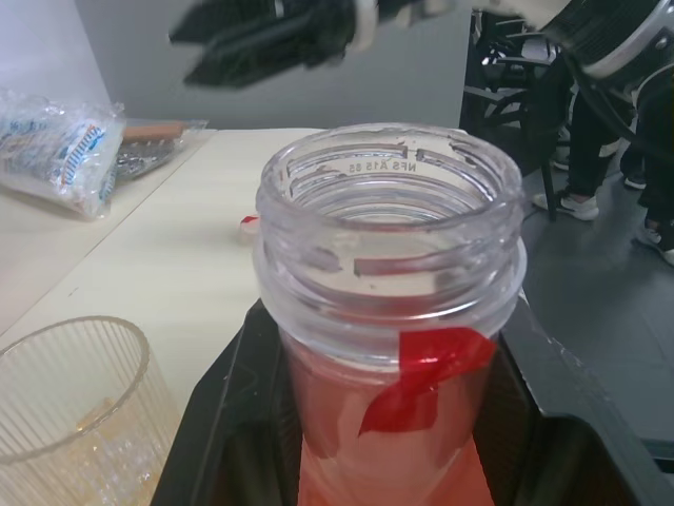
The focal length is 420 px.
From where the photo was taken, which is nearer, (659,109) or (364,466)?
(364,466)

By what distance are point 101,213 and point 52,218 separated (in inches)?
2.20

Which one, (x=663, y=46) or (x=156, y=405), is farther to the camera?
(x=663, y=46)

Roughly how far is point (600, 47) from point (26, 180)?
0.549m

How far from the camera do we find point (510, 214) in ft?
0.198

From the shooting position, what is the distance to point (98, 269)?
0.374 meters

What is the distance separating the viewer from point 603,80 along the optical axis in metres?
0.286

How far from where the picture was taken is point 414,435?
0.205ft

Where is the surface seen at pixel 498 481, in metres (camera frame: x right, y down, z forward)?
(0.026, 0.036, 0.065)

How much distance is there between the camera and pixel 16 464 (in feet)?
0.434

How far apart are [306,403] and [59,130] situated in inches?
20.69

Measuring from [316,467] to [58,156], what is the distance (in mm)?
487

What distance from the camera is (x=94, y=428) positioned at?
0.460 ft

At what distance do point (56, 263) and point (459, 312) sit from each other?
0.427m

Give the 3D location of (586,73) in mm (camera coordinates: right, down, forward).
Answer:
(179, -126, 286)

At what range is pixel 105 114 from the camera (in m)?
0.463

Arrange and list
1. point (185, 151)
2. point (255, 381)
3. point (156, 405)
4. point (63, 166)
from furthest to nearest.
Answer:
point (185, 151) > point (63, 166) > point (156, 405) > point (255, 381)

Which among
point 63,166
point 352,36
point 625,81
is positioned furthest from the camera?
point 63,166

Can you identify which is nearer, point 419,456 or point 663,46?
point 419,456

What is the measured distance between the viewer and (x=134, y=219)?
44.4cm

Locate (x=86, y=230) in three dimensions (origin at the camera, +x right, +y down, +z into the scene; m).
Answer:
(-0.253, -0.024, 0.428)

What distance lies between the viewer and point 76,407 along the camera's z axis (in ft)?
0.611

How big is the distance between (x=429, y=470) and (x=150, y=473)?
0.473 ft
